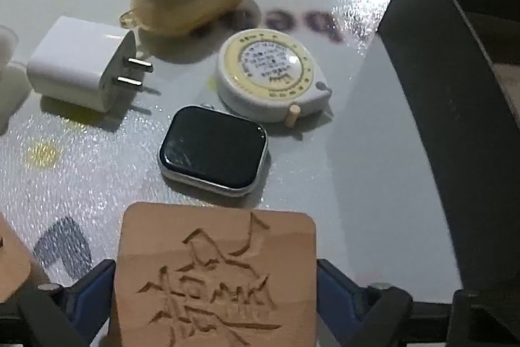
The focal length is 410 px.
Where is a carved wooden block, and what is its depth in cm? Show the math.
Location: (214, 290)
Edge pixels: (114, 285), (315, 298)
Size in pixels = sqrt((315 - 114)^2 + (298 - 285)^2) = 201 px
Actual size: about 7.1 cm
Distance from the camera = focal length * actual size / size in pixels = 410 * 7.1 / 201 = 14.5 cm
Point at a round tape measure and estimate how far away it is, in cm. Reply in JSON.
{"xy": [268, 79], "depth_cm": 18.9}
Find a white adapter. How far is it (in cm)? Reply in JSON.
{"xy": [81, 62], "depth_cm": 17.7}
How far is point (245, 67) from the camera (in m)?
0.192
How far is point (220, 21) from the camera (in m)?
0.229
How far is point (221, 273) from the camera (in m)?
0.139
